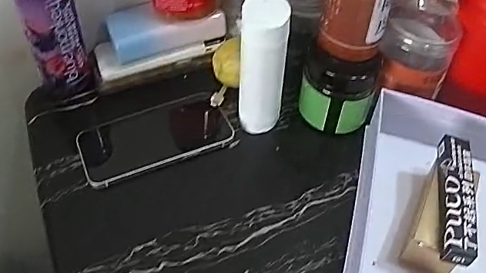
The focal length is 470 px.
### Need to know how long the phone at 181,130 is before moving on. Measure in centimeters. Answer in JSON.
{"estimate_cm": 14.5}

### How far back from the lens is the white tube at 266,12? Measure in centimeters. Answer in JSON.
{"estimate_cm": 35.8}

### What's the z-distance of the phone at 181,130 from the camera? Measure in centimeters. Answer in JSON.
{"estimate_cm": 45.4}

